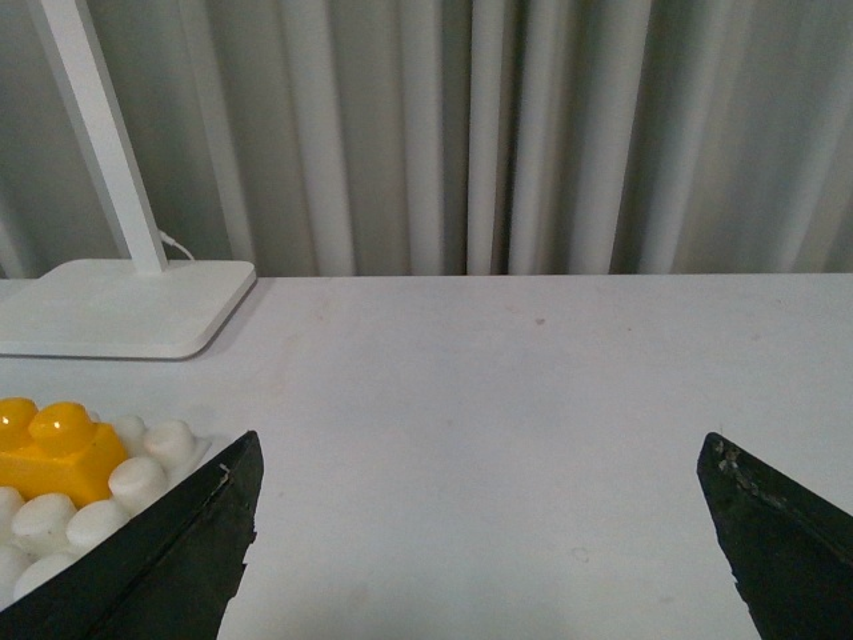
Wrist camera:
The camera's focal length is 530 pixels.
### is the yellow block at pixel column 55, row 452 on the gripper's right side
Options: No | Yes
No

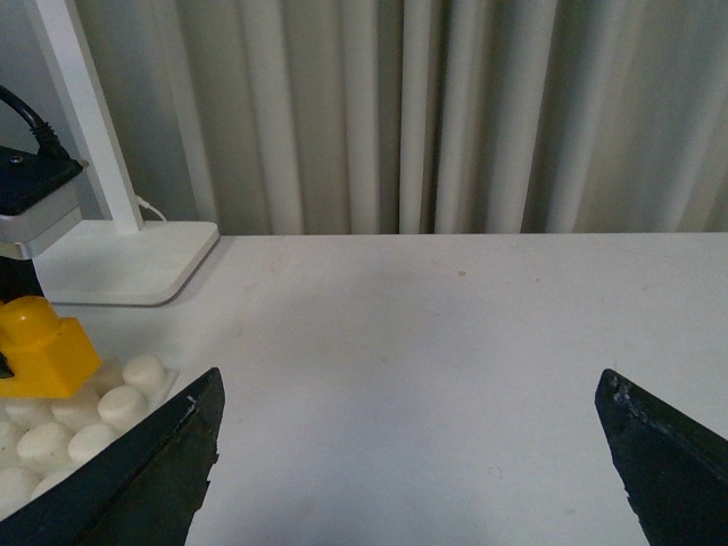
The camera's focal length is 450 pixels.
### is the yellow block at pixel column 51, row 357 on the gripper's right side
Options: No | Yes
No

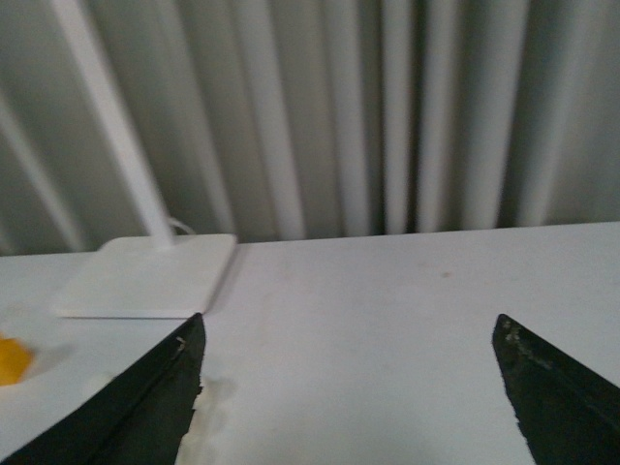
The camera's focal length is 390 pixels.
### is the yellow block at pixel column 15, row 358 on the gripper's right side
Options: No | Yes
No

